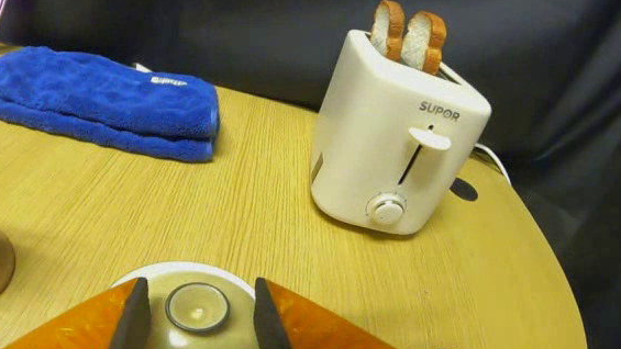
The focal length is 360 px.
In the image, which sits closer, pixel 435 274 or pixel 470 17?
pixel 435 274

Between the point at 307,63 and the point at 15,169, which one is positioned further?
the point at 307,63

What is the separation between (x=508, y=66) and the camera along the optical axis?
47.9 centimetres

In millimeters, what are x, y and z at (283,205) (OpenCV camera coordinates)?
(-26, 35, 347)

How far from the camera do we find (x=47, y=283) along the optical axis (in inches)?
7.29

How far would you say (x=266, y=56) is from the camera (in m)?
0.511

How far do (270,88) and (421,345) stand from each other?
45.8 cm

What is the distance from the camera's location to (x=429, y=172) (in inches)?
11.76

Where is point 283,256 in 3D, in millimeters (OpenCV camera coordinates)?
(-20, 78, 292)

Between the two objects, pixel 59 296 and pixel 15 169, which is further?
pixel 15 169

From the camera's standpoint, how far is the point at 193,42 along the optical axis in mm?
493

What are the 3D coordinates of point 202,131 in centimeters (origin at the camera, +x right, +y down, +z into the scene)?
(-11.2, -5.1, 35.5)

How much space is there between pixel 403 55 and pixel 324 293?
0.316 metres

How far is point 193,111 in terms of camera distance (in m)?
0.365

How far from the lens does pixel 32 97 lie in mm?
313

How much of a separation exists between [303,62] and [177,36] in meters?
0.206

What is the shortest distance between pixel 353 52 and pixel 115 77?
0.326 meters

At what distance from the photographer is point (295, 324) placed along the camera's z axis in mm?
118

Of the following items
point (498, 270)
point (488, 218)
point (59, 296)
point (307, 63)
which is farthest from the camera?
point (307, 63)

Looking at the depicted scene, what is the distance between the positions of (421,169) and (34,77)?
47.0 centimetres

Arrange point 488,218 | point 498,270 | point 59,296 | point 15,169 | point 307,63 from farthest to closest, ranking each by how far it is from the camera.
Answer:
point 307,63 → point 488,218 → point 498,270 → point 15,169 → point 59,296

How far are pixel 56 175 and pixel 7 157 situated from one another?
0.066 meters

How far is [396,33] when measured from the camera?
0.319 metres
